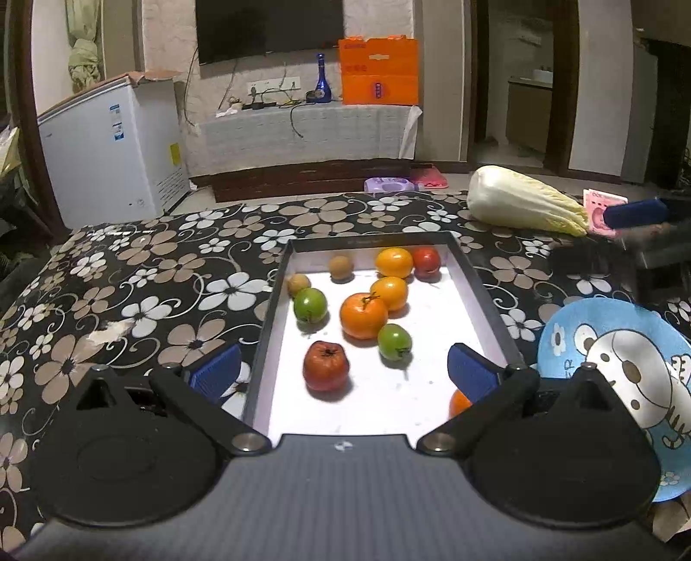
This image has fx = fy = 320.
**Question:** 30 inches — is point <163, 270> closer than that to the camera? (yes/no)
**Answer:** yes

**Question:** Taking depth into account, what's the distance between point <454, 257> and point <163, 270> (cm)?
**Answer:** 35.4 centimetres

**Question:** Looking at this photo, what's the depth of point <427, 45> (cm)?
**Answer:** 166.4 centimetres

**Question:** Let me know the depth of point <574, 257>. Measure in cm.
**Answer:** 36.4 centimetres

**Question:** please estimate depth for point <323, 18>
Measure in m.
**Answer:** 1.546 metres

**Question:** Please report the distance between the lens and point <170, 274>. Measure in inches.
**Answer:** 14.4 inches

